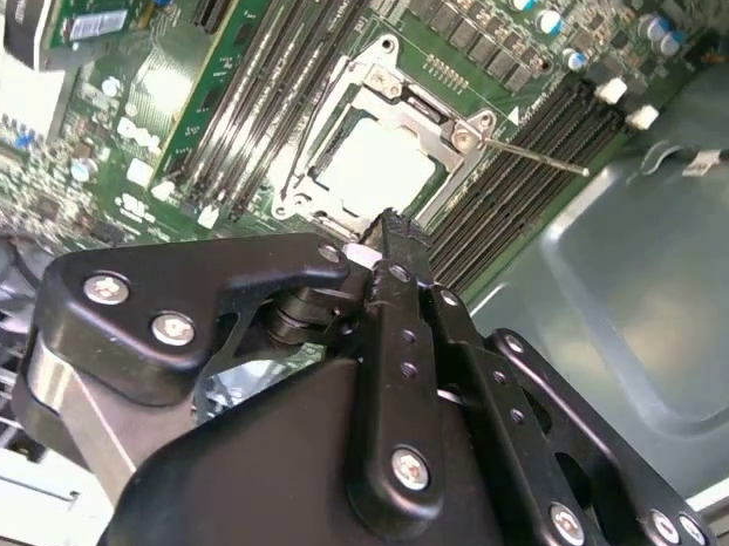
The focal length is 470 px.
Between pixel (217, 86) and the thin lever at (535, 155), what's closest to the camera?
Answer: pixel (217, 86)
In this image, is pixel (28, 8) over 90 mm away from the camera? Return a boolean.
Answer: true
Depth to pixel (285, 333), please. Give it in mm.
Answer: 107
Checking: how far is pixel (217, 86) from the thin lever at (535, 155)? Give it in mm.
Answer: 146
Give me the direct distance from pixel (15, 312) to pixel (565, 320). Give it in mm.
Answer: 314
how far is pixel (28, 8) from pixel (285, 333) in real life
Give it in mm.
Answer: 118
